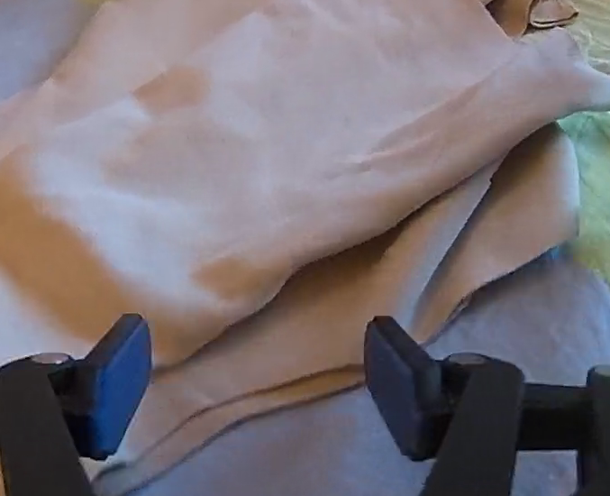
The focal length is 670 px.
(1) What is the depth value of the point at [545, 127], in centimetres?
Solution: Somewhere near 20.9 centimetres.
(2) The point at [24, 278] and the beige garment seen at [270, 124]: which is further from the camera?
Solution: the beige garment seen at [270, 124]
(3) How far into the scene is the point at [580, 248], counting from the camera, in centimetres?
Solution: The depth is 19.9 centimetres.
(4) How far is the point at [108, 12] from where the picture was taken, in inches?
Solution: The depth is 12.2 inches.
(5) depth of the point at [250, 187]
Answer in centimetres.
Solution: Around 21.3 centimetres.
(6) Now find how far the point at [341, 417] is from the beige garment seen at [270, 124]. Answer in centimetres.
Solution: roughly 10.8 centimetres
